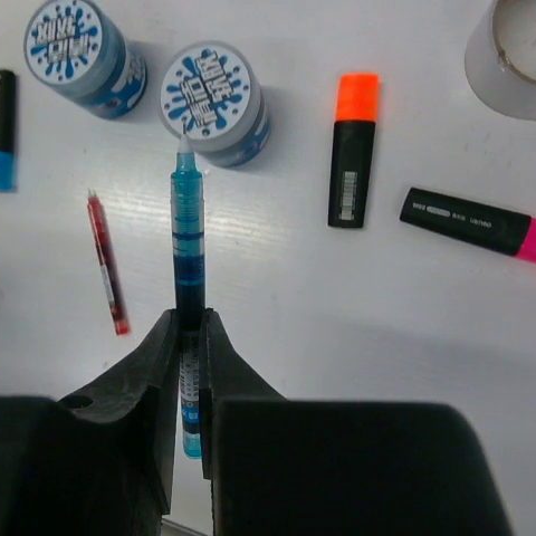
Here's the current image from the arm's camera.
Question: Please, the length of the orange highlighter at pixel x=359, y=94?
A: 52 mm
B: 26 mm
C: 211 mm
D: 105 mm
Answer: D: 105 mm

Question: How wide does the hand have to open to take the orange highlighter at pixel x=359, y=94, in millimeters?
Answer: 26 mm

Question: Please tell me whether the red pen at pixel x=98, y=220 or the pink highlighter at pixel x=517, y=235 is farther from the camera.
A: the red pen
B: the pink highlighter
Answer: A: the red pen

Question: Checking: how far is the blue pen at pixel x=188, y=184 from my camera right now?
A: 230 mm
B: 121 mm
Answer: B: 121 mm

